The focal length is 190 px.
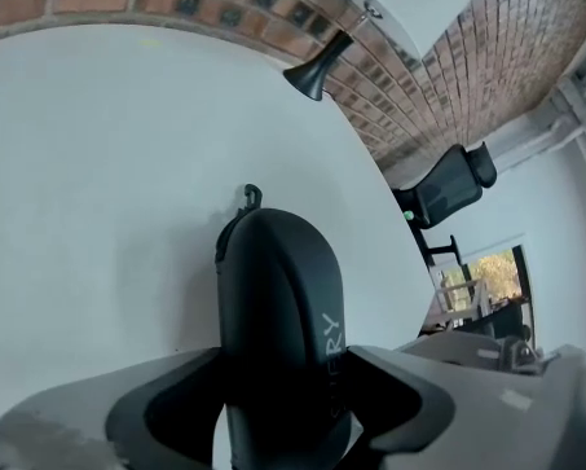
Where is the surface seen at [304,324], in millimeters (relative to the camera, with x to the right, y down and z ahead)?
(6, 43, 88)

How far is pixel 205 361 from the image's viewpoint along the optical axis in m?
0.079

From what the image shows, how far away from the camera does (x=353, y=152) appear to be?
1.156ft

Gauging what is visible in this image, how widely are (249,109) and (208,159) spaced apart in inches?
4.36

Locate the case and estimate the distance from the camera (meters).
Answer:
(274, 282), 0.093 meters

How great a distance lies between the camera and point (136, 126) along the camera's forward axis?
12.0cm

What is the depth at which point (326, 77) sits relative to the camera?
45.2cm

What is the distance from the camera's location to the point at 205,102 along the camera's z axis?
0.572ft

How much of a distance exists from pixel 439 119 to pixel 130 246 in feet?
4.751

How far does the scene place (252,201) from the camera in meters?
0.154

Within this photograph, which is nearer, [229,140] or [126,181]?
[126,181]

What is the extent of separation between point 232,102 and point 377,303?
290mm

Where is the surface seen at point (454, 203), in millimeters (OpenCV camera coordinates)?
(1096, -225, 1131)

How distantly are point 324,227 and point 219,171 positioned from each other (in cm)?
11.6

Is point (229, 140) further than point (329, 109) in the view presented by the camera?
No

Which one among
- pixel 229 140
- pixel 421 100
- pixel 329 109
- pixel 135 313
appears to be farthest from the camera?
pixel 421 100

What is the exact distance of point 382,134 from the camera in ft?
2.912

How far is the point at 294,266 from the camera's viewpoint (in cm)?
9.7
